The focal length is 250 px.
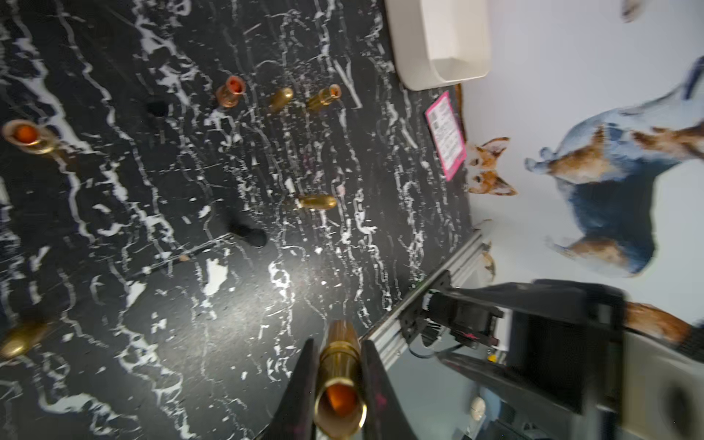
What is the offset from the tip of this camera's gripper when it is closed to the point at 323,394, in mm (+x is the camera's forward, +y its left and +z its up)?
(-27, 6, 4)

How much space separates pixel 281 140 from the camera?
1.111ft

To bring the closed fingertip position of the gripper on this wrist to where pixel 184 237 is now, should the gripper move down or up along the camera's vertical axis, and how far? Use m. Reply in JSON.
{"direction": "up", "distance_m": 0.027}

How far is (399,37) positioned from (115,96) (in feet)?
1.358

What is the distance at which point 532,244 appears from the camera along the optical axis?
64.2cm

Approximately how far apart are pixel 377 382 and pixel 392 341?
0.476m

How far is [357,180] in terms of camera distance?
42.6 cm

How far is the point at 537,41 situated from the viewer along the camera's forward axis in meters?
0.511

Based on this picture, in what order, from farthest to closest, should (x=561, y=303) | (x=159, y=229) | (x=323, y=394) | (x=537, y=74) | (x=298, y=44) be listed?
(x=537, y=74), (x=298, y=44), (x=159, y=229), (x=561, y=303), (x=323, y=394)

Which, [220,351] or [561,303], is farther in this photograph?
[220,351]

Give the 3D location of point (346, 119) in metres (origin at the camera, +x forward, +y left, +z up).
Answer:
(0.405, -0.003, 0.147)

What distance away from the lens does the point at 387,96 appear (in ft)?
1.520

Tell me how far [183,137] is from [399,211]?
0.375 meters

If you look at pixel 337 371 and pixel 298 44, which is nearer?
pixel 337 371

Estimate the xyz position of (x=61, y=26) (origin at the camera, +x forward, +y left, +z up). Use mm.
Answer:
(211, 244, 153)

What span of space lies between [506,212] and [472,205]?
0.089m

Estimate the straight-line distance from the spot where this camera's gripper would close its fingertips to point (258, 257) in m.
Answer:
0.257

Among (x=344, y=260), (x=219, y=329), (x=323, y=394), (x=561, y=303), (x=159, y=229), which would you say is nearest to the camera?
(x=323, y=394)

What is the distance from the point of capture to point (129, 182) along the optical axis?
9.56 inches

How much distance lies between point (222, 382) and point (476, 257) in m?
0.676

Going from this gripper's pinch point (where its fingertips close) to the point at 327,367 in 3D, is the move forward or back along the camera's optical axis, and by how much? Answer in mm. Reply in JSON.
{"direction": "back", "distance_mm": 17}

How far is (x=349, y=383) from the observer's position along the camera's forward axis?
3.02 inches

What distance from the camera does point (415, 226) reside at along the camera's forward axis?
1.746 feet

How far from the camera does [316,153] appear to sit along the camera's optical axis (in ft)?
1.225

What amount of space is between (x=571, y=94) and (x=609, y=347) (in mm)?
557

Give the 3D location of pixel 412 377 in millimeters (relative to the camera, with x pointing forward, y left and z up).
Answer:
(543, -151, -337)

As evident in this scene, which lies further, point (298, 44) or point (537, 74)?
point (537, 74)
